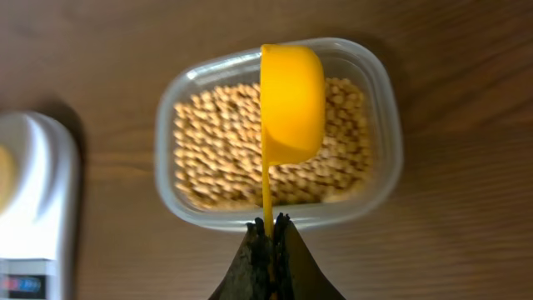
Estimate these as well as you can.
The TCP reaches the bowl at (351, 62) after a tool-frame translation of 0.057 meters right, 0.049 meters up and 0.114 meters forward.
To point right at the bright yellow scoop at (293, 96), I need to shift 0.013 meters right and 0.043 meters up.
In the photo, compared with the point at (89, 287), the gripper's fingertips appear higher.
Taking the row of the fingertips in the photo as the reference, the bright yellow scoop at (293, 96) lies above it.
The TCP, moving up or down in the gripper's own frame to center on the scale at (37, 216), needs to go 0.103 meters down.
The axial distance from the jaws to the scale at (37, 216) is 0.144 meters.
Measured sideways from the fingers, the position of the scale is 0.229 meters left.
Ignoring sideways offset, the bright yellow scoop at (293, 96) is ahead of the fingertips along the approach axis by 0.044 meters.
